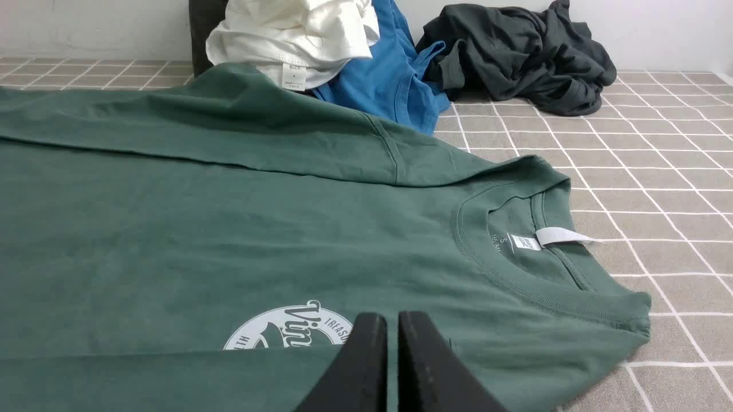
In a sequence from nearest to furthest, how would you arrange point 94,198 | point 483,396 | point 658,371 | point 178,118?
point 483,396 < point 658,371 < point 94,198 < point 178,118

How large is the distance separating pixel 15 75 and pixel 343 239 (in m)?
0.596

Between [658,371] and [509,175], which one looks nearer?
[658,371]

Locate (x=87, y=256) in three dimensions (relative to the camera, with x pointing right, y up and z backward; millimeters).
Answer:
(-210, -29, -379)

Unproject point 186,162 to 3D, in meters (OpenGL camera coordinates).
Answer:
(-0.181, 0.050, -0.493)

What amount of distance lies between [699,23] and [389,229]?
621mm

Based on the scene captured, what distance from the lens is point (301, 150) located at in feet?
1.711

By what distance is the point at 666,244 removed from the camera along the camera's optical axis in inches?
15.84

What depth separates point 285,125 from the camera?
531 millimetres

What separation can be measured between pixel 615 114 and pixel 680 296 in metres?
0.308

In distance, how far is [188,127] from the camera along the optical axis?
535mm

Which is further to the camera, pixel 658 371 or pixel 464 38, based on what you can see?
pixel 464 38

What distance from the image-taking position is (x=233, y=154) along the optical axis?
1.660ft

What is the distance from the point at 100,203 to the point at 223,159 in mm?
114

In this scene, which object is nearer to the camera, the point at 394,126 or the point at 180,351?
the point at 180,351

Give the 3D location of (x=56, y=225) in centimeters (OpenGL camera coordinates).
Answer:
(-25.0, -0.8, -40.8)

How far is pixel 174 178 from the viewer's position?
0.467 m

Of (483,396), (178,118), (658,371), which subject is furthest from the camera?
(178,118)

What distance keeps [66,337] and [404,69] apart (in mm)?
427

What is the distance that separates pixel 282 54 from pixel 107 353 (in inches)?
14.84

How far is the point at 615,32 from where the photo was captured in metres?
0.746

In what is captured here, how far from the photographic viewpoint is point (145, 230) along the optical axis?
0.402 meters

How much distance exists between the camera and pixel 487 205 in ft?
1.419
